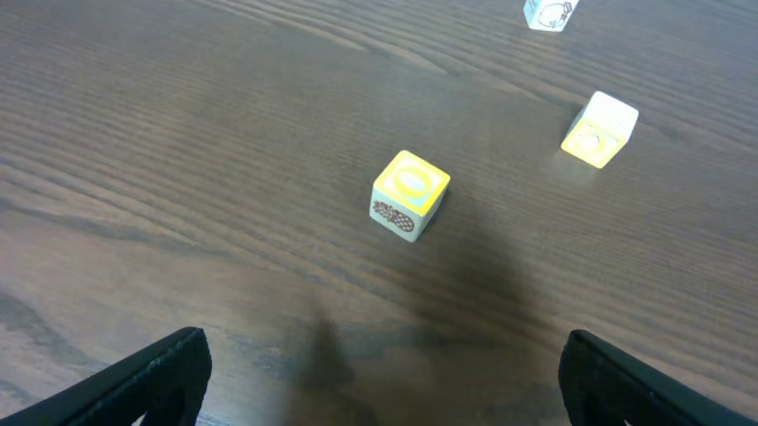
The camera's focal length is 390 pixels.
### To close the gap between the cream cube at <553, 18> and the block at <411, 182> by moving only the block at <411, 182>, which way should the arm slide it in the image, left or right?
right

### Cropping slivers off the image's upper edge, which object is lost sooner, the block at <411, 182> or the cream cube at <553, 18>?
the cream cube

### Starting a slow upward pan at the bottom of the picture, which would a viewer see before the other: the cream cube at <553, 18> or the block at <411, 182>?
the block

### Sweeping the gripper from the image's left edge toward its right edge, which object does it meet first, the block at <411, 182> or the cream cube at <553, 18>?
the block

